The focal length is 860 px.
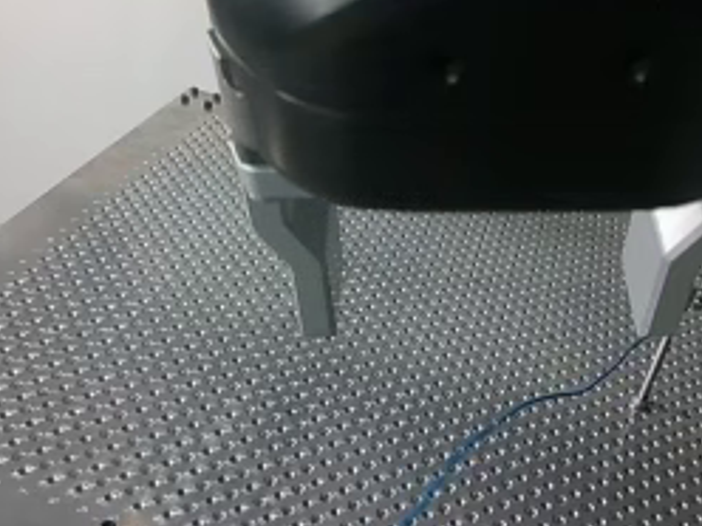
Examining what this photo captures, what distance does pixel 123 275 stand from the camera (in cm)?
77.4

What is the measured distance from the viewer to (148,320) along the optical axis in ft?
2.377

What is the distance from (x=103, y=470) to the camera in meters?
0.584

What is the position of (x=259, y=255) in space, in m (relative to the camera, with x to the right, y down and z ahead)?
(-0.087, -0.007, 0.830)

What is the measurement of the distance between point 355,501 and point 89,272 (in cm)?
33.3

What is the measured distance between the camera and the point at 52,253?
2.582 ft

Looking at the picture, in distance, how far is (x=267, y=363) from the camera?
0.697 m

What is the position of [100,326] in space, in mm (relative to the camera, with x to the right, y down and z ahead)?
(-200, 51, 710)

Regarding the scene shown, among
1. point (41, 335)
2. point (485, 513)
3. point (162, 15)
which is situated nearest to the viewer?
point (485, 513)

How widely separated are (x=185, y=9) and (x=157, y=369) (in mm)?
1081

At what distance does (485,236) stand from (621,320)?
179 mm

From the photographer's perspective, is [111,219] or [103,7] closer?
[111,219]

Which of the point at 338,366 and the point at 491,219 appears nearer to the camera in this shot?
the point at 338,366

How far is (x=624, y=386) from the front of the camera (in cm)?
73.2

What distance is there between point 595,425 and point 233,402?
0.950 ft

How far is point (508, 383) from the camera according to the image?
2.345 feet

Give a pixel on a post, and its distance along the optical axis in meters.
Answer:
(649,377), 0.697 meters

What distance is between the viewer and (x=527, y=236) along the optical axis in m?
0.934
